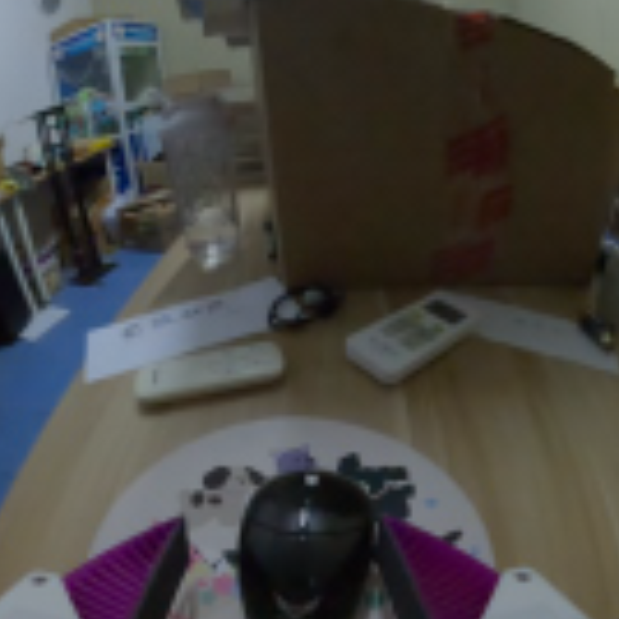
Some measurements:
point column 6, row 85 camera distance	196.0cm
distance from camera to point column 265, row 251	54.6cm
point column 48, row 413 distance from viewpoint	125.8cm
distance between point column 265, row 251 and point column 612, row 408	45.4cm
estimated 3D distance, point column 491, row 214 to point column 48, row 413	153.4cm
farther target (point column 491, row 214, point column 612, row 408)	Point column 491, row 214
